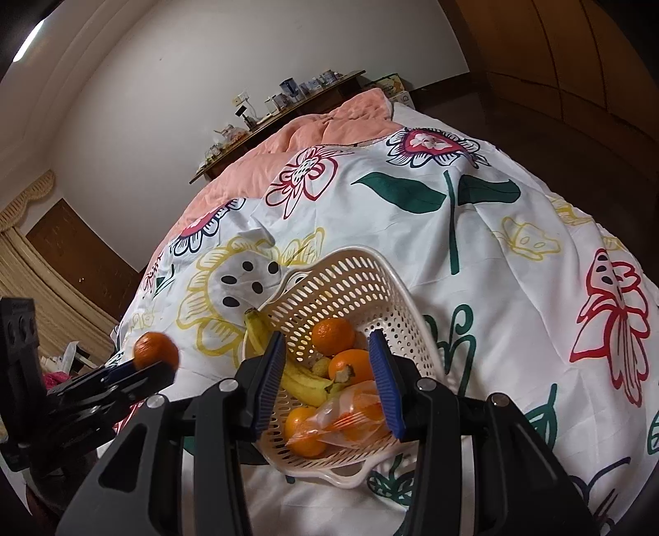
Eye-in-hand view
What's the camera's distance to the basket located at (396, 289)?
170mm

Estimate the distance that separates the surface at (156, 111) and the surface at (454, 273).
3249mm

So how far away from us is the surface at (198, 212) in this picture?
1025mm

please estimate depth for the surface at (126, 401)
103mm

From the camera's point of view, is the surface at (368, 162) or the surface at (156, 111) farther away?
The surface at (156, 111)

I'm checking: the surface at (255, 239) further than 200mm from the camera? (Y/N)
Y

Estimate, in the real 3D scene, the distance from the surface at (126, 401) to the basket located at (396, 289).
195mm

